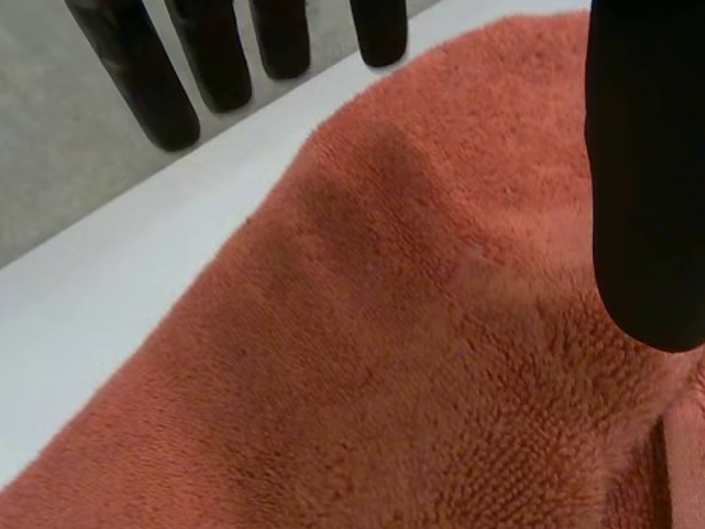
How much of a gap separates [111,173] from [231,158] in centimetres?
14.1

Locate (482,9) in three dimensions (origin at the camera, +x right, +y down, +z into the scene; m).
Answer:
(0.149, -0.292, 0.661)

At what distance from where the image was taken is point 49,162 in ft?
1.978

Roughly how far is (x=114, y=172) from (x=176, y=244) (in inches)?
8.46

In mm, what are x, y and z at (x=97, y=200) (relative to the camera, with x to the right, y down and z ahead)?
(-266, -67, 634)

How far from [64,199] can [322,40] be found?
0.344m

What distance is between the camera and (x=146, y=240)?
1.654ft

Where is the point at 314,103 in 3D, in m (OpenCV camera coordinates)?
(-0.040, -0.171, 0.630)

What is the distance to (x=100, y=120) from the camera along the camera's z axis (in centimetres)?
61.7

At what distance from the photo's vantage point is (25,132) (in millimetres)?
586

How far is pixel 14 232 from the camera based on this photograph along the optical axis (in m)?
0.603

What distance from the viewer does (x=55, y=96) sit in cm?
59.1

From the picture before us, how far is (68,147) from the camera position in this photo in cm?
60.9

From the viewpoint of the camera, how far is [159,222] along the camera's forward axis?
0.529 meters

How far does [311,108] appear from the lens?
62.5 cm
